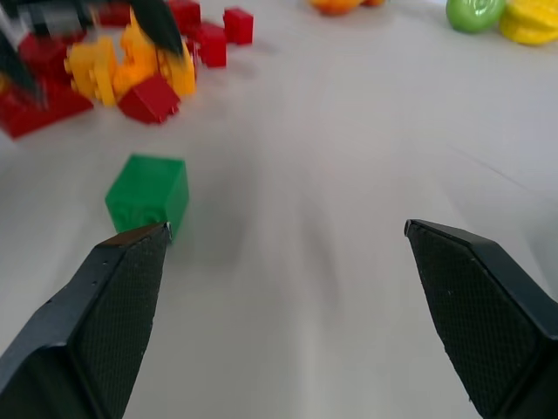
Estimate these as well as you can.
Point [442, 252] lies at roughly 83 millimetres from the camera.
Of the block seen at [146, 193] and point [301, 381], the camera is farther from the block seen at [146, 193].
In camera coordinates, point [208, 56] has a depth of 336 millimetres.
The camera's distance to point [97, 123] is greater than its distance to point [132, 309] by 194 millimetres.
